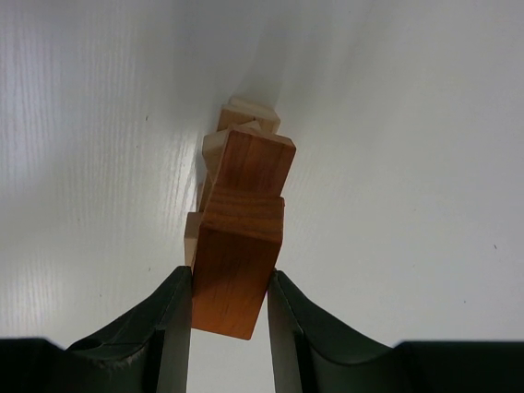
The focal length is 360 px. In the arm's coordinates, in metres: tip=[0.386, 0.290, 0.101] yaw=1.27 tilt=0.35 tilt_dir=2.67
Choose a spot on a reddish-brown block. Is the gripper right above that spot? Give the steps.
Reddish-brown block: at (233, 278)
Spot straight below the gripper: (228, 278)
Offset right in the image: about 0.002 m
Offset up in the image: about 0.005 m
Image right, in the arm's axes = (cos(yaw), sin(yaw)) = (cos(1.27), sin(1.27)) = (0.296, 0.955)
Image up, in the arm's axes = (-sin(yaw), cos(yaw)) = (-0.955, 0.296)
Move = offset right * image right + offset up * image up = 0.002 * (0.296, 0.955) + 0.005 * (-0.955, 0.296) = (-0.004, 0.003) m
Target = tip + move = (0.386, 0.290) + (-0.004, 0.003) = (0.382, 0.293) m
Distance to move = sqrt((-0.004)^2 + 0.003^2) = 0.005 m
Lined up (within 0.02 m)? 0.005 < 0.02, so yes
